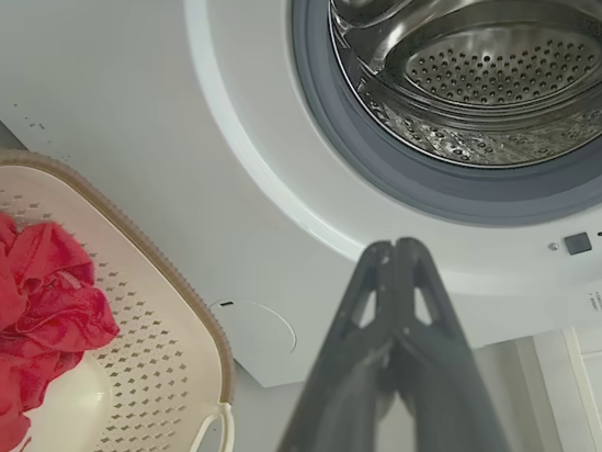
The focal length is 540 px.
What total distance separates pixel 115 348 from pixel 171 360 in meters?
0.062

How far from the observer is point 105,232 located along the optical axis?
51.5 cm

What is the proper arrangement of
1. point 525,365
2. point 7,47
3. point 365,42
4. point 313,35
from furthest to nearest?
point 525,365, point 365,42, point 7,47, point 313,35

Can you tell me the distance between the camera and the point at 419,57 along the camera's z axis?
0.816 m

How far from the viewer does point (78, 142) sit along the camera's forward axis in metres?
0.568

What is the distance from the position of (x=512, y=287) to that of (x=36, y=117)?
49.6cm

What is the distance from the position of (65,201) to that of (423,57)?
21.74 inches

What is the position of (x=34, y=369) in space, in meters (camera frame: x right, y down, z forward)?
(-0.222, 0.121, 0.500)

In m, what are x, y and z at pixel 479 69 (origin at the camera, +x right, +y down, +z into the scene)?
(0.267, -0.238, 0.782)

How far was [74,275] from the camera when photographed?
53.8 cm

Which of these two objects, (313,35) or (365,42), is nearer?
(313,35)

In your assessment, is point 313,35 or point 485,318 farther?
point 485,318

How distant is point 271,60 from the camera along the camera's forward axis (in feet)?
1.553

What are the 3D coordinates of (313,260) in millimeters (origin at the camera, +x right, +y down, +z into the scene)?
(13, 37, 579)

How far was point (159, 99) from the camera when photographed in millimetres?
505

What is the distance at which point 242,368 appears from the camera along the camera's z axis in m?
0.786

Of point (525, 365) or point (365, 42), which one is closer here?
point (365, 42)

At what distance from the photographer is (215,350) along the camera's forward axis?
21.86 inches

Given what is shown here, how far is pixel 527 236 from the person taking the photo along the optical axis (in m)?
0.504

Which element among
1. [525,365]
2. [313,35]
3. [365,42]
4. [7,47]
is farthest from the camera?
[525,365]

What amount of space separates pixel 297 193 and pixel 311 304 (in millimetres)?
145

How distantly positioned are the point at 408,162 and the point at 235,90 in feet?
0.563

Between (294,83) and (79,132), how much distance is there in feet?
0.719
